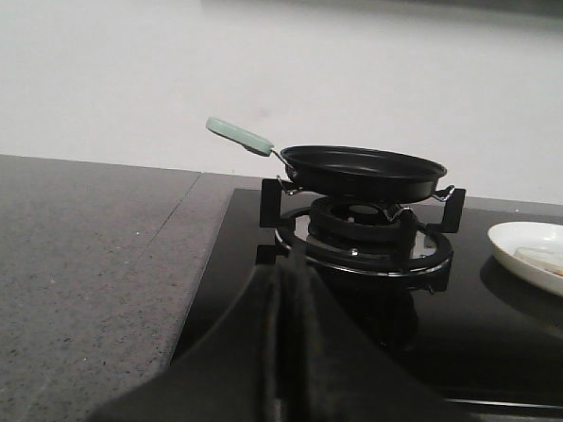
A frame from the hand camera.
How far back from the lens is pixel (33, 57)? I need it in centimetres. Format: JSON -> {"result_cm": 67.6}
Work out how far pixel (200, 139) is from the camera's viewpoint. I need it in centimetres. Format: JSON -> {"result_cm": 72.2}
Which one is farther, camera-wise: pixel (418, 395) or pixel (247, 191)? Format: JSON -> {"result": "pixel (247, 191)"}
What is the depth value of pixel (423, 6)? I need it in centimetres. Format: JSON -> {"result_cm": 66.0}
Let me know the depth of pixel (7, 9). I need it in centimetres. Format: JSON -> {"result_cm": 65.4}
